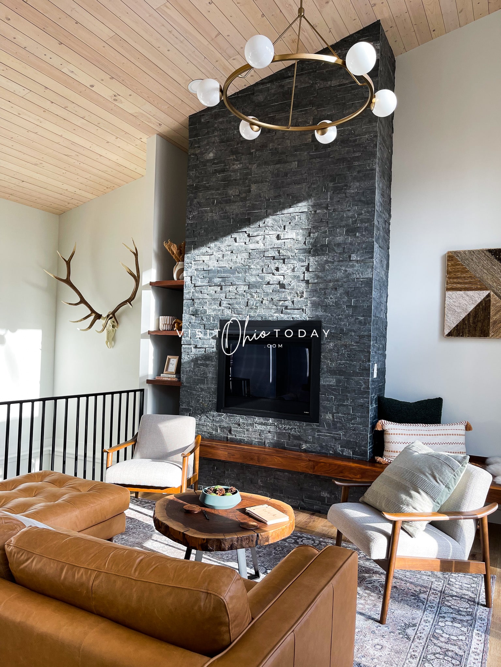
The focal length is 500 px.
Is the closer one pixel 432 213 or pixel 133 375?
pixel 432 213

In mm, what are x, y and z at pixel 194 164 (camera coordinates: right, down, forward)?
(-527, -1599, 4754)

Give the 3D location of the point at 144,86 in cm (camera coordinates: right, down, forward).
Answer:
(-90, -211, 428)

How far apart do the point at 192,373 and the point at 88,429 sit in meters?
2.43

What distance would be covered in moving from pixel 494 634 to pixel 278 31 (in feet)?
13.5

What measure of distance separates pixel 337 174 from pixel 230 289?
133 centimetres

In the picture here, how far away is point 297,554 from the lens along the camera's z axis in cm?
169

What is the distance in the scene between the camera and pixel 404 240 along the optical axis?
4.40 meters

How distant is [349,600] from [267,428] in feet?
8.76

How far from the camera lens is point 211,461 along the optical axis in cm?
457

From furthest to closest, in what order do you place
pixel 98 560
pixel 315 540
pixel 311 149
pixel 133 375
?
pixel 133 375 > pixel 311 149 > pixel 315 540 > pixel 98 560

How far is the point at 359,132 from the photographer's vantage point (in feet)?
13.0

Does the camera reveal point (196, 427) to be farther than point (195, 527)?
Yes

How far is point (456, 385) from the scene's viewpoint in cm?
415

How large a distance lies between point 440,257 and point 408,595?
268cm

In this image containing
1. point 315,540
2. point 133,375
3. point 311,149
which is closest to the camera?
point 315,540

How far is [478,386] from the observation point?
13.3 ft

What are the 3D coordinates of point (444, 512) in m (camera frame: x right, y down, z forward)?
(1.03, 0.95, 2.65)

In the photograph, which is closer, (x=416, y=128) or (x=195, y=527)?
(x=195, y=527)

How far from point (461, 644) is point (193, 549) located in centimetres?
135

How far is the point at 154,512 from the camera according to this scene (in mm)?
2621

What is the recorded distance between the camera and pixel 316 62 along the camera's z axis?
13.7 ft

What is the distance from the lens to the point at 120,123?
4.80m
